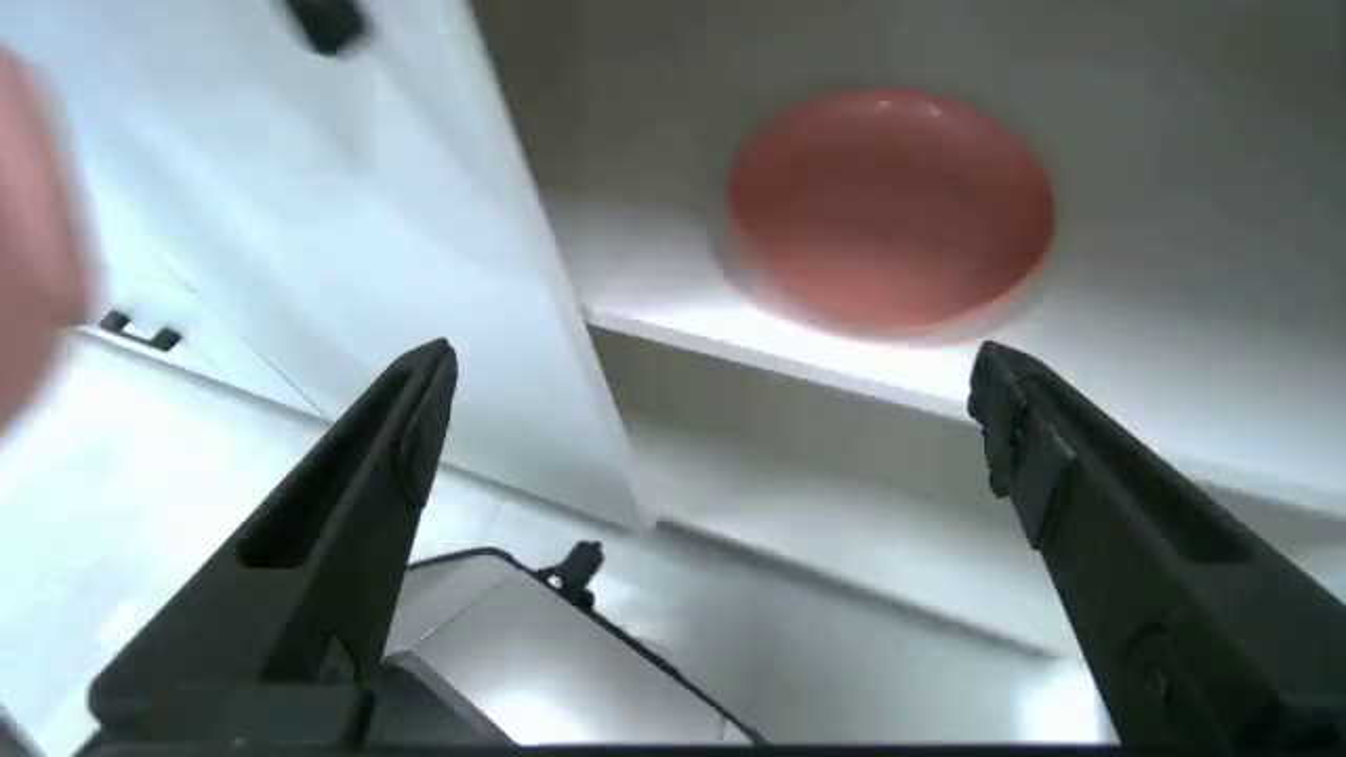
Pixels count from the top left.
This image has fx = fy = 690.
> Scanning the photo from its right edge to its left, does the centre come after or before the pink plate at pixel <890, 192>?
After
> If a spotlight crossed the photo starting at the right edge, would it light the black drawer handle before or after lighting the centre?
After
